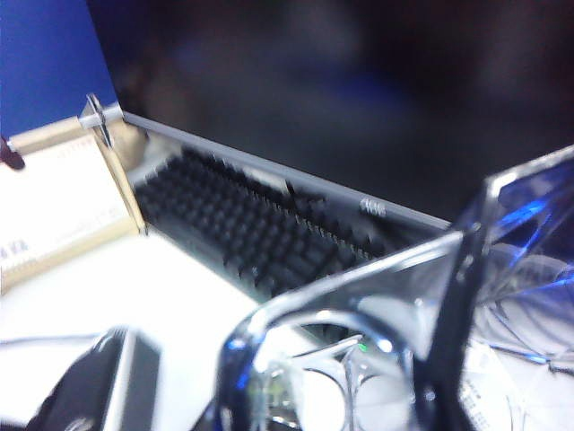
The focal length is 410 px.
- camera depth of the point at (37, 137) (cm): 44.1
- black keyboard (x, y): (252, 225)
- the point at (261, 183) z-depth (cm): 55.1
